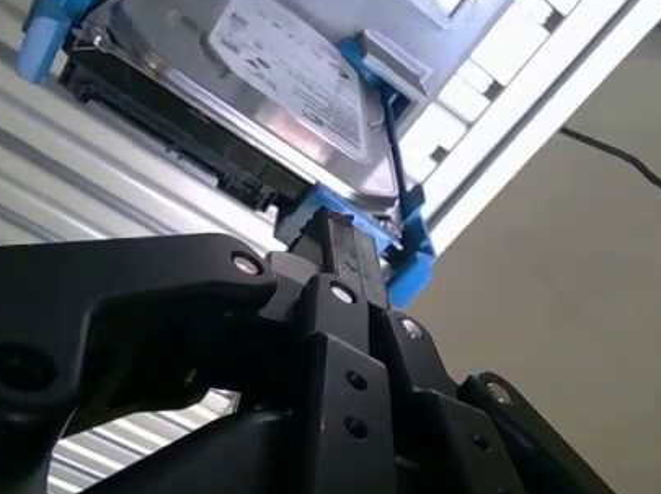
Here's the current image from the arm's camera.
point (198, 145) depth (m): 0.163
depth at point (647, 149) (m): 1.259
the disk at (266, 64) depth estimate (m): 0.200
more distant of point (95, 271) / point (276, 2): point (276, 2)
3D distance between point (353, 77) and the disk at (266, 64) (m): 0.067
